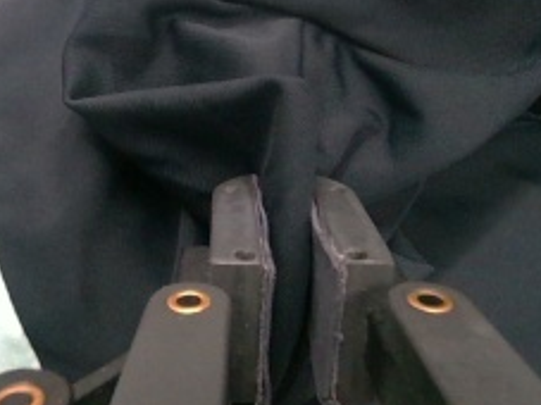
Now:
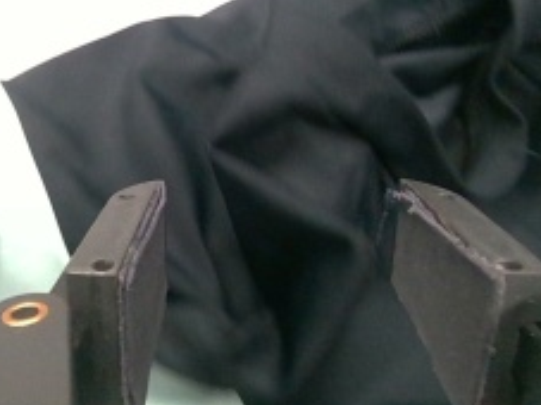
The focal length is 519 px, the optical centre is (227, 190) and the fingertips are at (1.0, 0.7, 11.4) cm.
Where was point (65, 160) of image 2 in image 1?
[10, 170]
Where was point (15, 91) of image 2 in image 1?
out of view
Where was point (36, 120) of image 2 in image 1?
out of view
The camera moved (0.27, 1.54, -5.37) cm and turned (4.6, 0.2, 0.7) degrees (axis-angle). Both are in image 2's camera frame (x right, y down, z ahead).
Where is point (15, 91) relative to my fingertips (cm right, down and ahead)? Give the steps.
Same point in image 1: out of view, so can't triangulate
Estimated depth ≈ 18.4 cm
Right of the camera = (x − centre x) × depth ÷ focal length = (15 − 227) × 18.4 ÷ 519 = -7.5 cm
Down from the camera = (y − centre y) × depth ÷ focal length = (91 − 190) × 18.4 ÷ 519 = -3.5 cm
From the fingertips = (right, down, depth) − fingertips = (-7.5, -3.5, 18.4) − (1.0, 0.7, 11.4) = (-8.5, -4.2, 7.0) cm
Would closing now pinch that exact spot? no
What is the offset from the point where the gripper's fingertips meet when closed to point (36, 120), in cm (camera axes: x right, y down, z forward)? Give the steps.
Same point in image 1: out of view, so can't triangulate
Estimated depth ≈ 17.6 cm
Right of the camera = (x − centre x) × depth ÷ focal length = (36 − 227) × 17.6 ÷ 519 = -6.5 cm
Down from the camera = (y − centre y) × depth ÷ focal length = (120 − 190) × 17.6 ÷ 519 = -2.4 cm
From the fingertips = (right, down, depth) − fingertips = (-6.5, -2.4, 17.6) − (1.0, 0.7, 11.4) = (-7.5, -3.1, 6.2) cm
Would closing now pinch that exact spot? no
